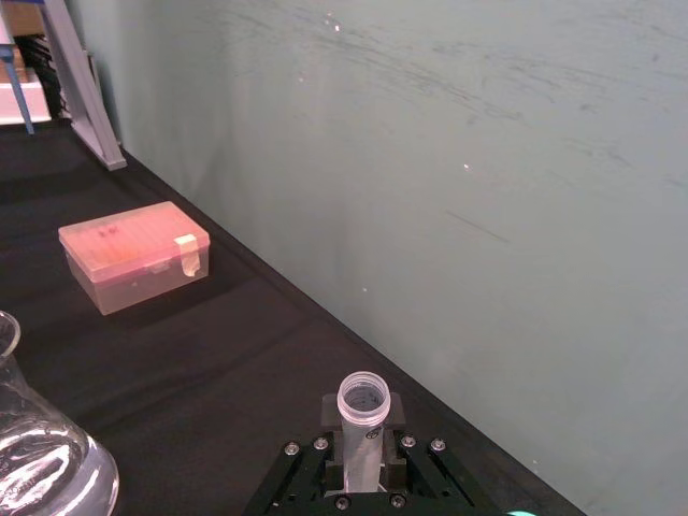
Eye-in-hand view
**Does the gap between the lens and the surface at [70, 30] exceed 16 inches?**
Yes.

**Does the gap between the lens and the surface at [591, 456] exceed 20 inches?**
Yes.

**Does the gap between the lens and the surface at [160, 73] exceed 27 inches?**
Yes.

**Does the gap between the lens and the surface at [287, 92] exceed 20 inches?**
Yes.

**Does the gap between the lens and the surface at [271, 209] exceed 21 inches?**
Yes.

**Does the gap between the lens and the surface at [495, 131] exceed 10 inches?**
Yes.

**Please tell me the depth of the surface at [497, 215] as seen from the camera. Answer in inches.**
26.0 inches.

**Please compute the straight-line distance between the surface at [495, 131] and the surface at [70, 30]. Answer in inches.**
22.8 inches.

